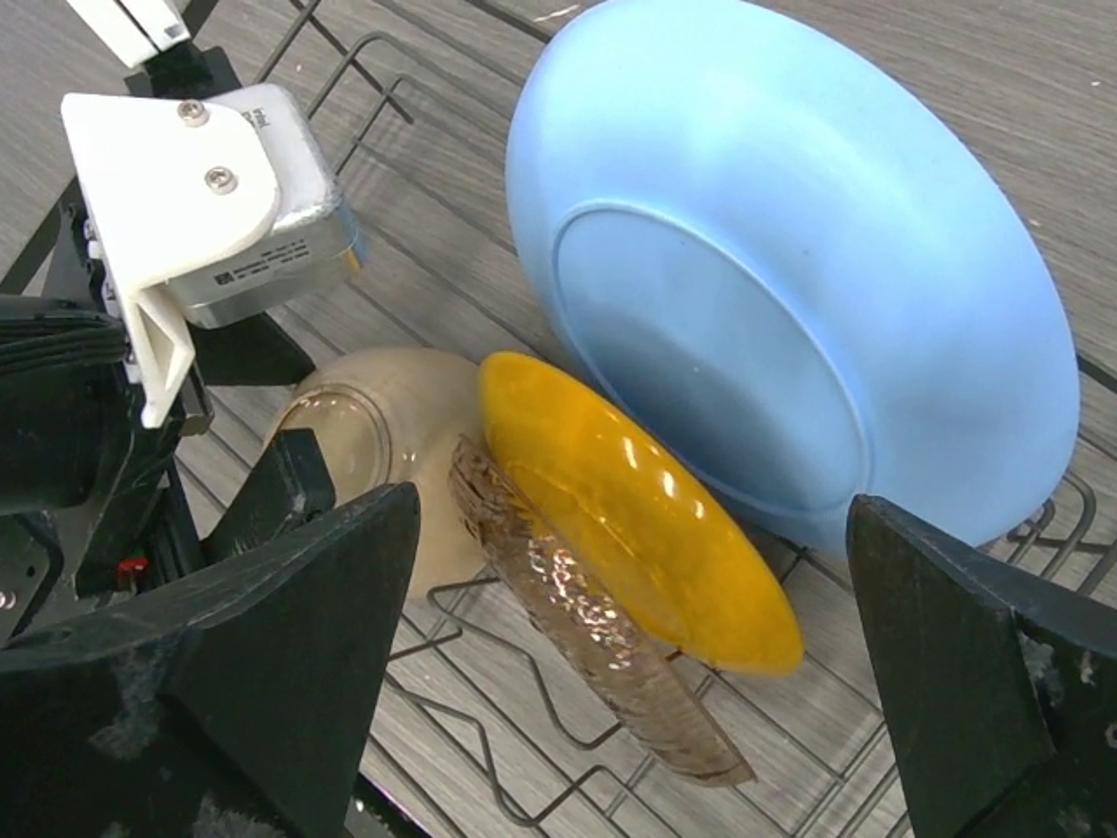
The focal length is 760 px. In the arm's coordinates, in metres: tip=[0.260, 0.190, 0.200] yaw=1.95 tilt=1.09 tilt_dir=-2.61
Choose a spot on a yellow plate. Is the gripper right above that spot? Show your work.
Yellow plate: at (665, 549)
Spot straight below the gripper: (690, 523)
Error right in the image ≈ -0.008 m
Error up in the image ≈ -0.007 m
Image right, in the arm's axes = (cos(yaw), sin(yaw)) = (cos(1.95), sin(1.95)) = (-0.370, 0.929)
Image up, in the arm's axes = (-sin(yaw), cos(yaw)) = (-0.929, -0.370)
Move = error right × image right + error up × image up = -0.008 × (-0.370, 0.929) + (-0.007) × (-0.929, -0.370) = (0.009, -0.005) m
Target = tip + move = (0.260, 0.190) + (0.009, -0.005) = (0.269, 0.185) m
Length of the move = √(0.009² + (-0.005)²) = 0.010 m
Lined up (within 0.02 m)? 0.010 < 0.02, so yes
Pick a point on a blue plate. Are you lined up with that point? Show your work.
Blue plate: at (777, 254)
Spot straight below the gripper: (690, 523)
Error right in the image ≈ 0.030 m
Error up in the image ≈ 0.057 m
Image right, in the arm's axes = (cos(yaw), sin(yaw)) = (cos(1.95), sin(1.95)) = (-0.370, 0.929)
Image up, in the arm's axes = (-sin(yaw), cos(yaw)) = (-0.929, -0.370)
Move = error right × image right + error up × image up = 0.030 × (-0.370, 0.929) + 0.057 × (-0.929, -0.370) = (-0.064, 0.007) m
Target = tip + move = (0.260, 0.190) + (-0.064, 0.007) = (0.196, 0.197) m
Length of the move = √((-0.064)² + 0.007²) = 0.064 m
Lined up (within 0.02 m)? 0.064 ≥ 0.02, so no
